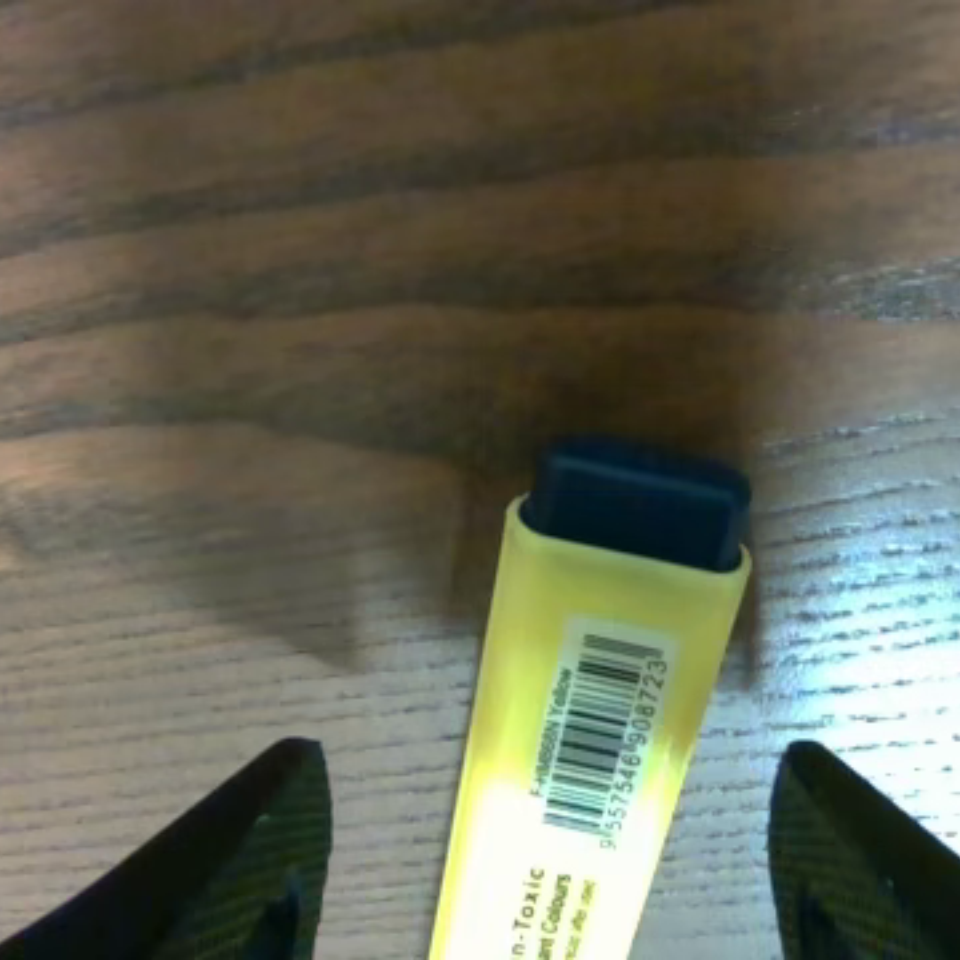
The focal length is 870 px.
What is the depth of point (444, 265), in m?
0.091
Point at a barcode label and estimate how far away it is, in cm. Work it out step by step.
Location: (617, 670)
Opposite edges: (554, 722), (650, 745)
Apparent span = sqrt((650 - 554)^2 + (745 - 722)^2) = 99 px
True span ≈ 1.0 cm
Depth = focal length * true span / apparent span = 870 * 1.0 / 99 = 8.8 cm
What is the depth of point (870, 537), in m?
0.097
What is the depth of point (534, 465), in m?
0.098
